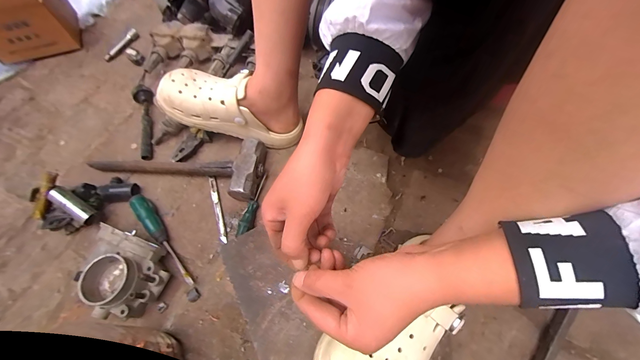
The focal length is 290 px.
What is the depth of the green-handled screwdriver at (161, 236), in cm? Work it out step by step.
Edge pixels: (134, 195), (194, 286)
Real size across the line of sight ~ 17.7 cm
Size in pixels = sqrt((194 - 134)**2 + (286 - 195)**2) = 109 px
Depth = focal length * real size / size in pixels = 290 * 17.7 / 109 = 47.1 cm
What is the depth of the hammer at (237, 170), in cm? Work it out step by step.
Edge pixels: (87, 161), (255, 196)
Real size across the line of sight ~ 31.7 cm
Size in pixels = sqrt((255 - 87)**2 + (196 - 161)**2) = 172 px
Depth = focal length * real size / size in pixels = 290 * 31.7 / 172 = 53.4 cm
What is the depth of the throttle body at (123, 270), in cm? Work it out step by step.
Edge pixels: (135, 231), (95, 317)
Real size across the line of sight ~ 14.0 cm
Size in pixels = sqrt((135 - 95)**2 + (317 - 231)**2) = 95 px
Depth = focal length * real size / size in pixels = 290 * 14.0 / 95 = 42.7 cm
